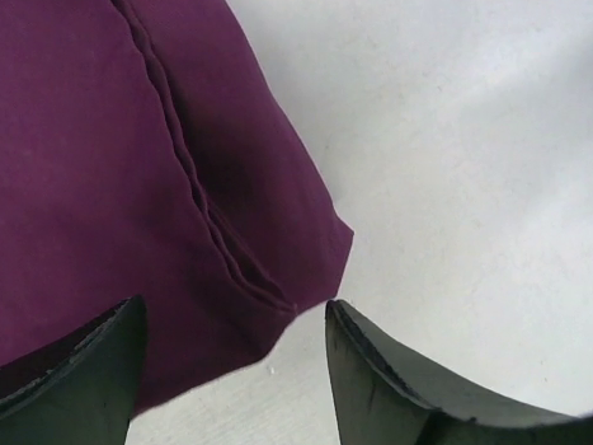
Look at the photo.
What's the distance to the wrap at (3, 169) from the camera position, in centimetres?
~16.8 centimetres

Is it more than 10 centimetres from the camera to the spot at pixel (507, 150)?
yes

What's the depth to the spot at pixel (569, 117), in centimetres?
~28.4 centimetres

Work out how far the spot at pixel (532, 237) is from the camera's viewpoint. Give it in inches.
~11.5 inches

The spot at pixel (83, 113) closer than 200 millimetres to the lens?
yes

